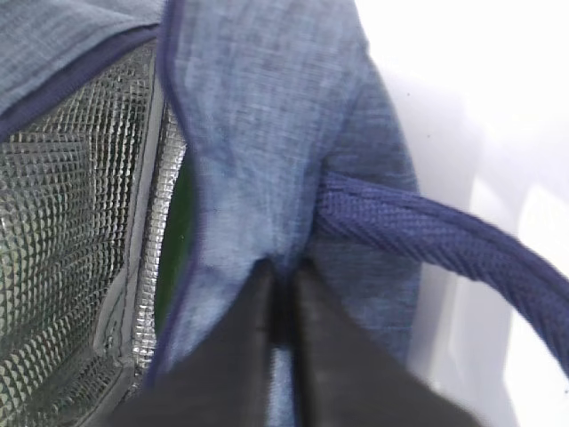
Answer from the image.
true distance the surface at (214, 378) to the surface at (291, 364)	1.7 inches
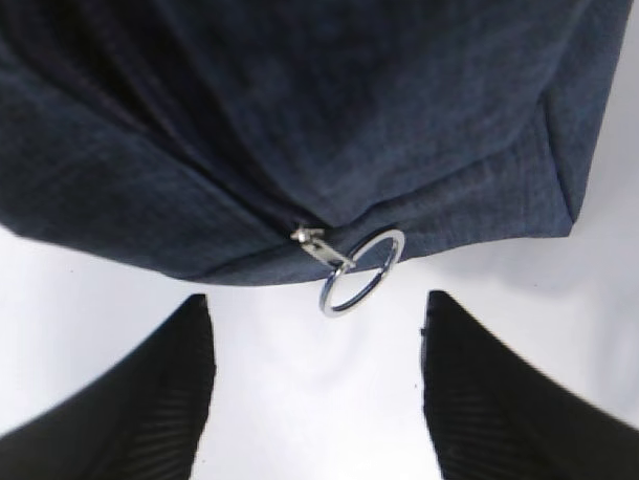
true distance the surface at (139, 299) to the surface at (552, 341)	7.2 inches
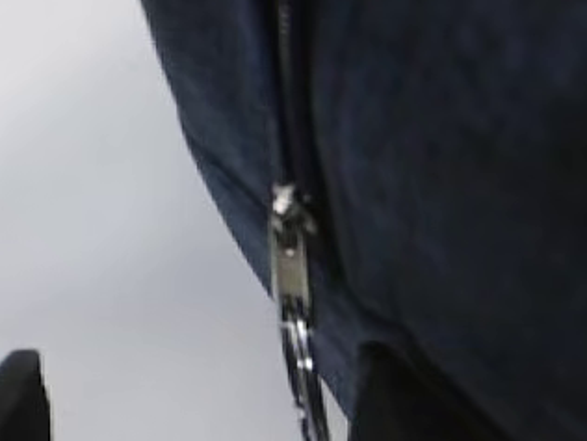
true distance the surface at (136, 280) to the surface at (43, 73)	3.8 inches
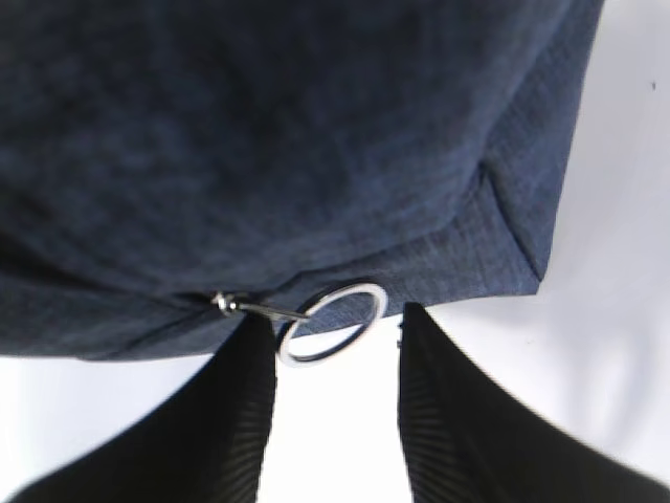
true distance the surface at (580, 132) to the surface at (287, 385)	5.4 inches
